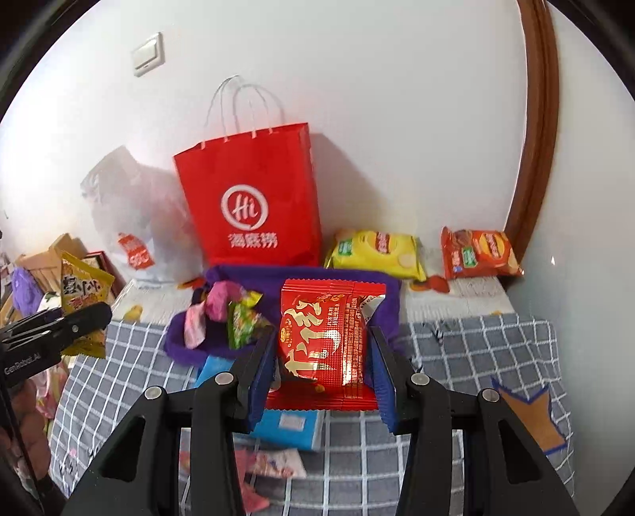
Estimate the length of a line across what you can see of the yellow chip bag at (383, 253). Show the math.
Actual size ~ 15.9 cm
Edge pixels: (335, 246), (417, 258)
Apparent size = sqrt((417 - 335)**2 + (258 - 246)**2) = 83 px
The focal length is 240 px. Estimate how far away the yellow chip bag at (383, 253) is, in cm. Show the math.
Distance = focal length * actual size / apparent size = 240 * 15.9 / 83 = 46.0 cm
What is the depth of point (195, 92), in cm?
32.5
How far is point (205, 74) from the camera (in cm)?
30.3
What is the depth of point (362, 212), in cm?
48.7
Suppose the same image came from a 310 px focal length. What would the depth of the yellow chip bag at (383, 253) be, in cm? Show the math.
Distance = focal length * actual size / apparent size = 310 * 15.9 / 83 = 59.4 cm
